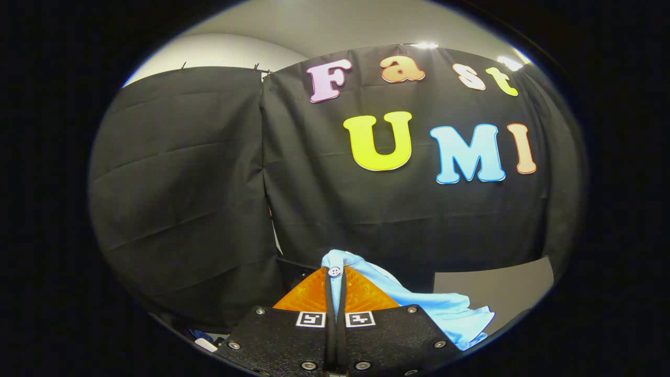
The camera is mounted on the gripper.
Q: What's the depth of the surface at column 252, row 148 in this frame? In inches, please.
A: 32.1
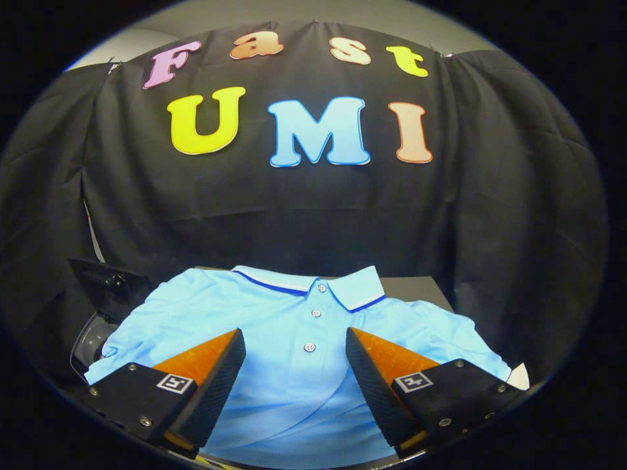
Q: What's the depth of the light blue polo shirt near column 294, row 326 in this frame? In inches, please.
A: 6.9
